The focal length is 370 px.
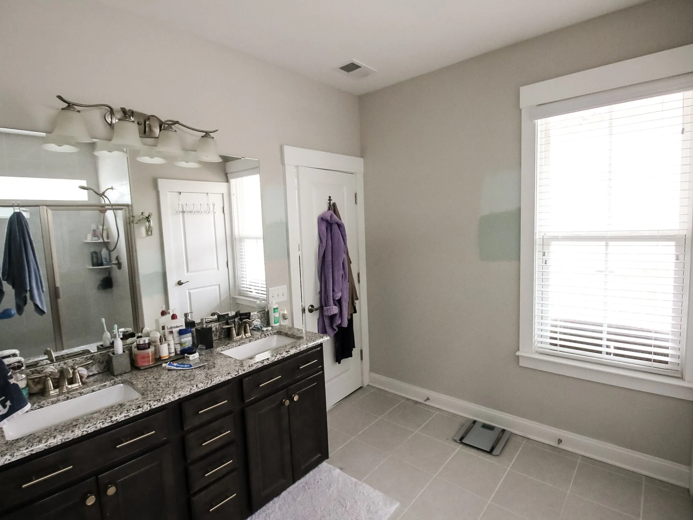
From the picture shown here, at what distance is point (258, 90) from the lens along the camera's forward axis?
2.62 meters

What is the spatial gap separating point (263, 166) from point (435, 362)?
212 cm

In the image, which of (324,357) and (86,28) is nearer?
(86,28)

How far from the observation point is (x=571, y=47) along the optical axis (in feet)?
7.42

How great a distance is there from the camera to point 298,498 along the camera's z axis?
7.17 ft

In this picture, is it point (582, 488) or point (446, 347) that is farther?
point (446, 347)

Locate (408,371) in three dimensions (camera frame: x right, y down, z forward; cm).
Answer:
(57, 102, 335)

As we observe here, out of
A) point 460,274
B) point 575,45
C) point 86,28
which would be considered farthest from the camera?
point 460,274

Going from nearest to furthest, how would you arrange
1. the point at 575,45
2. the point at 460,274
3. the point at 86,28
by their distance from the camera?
the point at 86,28 < the point at 575,45 < the point at 460,274

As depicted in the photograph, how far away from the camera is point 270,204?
272 centimetres

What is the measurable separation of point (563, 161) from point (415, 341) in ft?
6.00

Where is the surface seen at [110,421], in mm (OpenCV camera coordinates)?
(-924, 632, 1470)

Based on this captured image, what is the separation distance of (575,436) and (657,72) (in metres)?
2.30

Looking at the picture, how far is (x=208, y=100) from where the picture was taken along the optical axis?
2.36 metres

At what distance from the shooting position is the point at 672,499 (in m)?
2.00

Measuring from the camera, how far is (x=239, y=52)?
250cm

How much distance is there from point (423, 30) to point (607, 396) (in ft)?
8.54

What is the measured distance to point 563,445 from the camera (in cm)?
249

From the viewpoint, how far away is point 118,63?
1.99 meters

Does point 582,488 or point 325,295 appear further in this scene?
point 325,295

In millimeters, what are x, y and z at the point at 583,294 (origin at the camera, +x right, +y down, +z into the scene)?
(1542, 221, 2336)

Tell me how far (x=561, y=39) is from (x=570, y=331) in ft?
6.21

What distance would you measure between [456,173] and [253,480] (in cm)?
246
